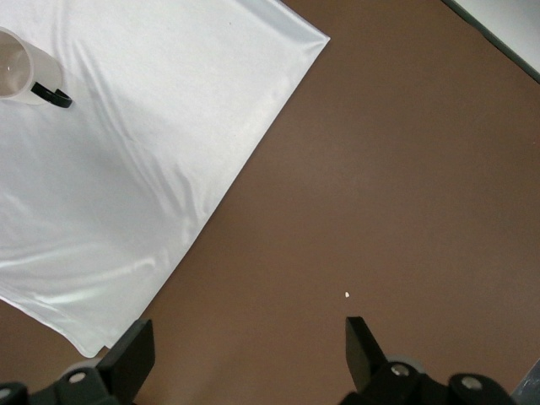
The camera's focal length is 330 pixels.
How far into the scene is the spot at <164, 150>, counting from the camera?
55.8 centimeters

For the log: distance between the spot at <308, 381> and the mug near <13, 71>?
72.0 centimeters

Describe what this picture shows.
A robot gripper's two black fingers reach in over a brown surface, where a shiny white cloth lies with a white, black-handled mug at its left side.

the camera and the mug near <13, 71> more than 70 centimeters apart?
no

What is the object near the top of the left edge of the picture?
It is a white mug with a black handle, partly cut off by the edge of the picture.

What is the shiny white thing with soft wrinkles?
A piece of smooth cloth

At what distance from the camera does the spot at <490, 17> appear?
57.3 centimeters

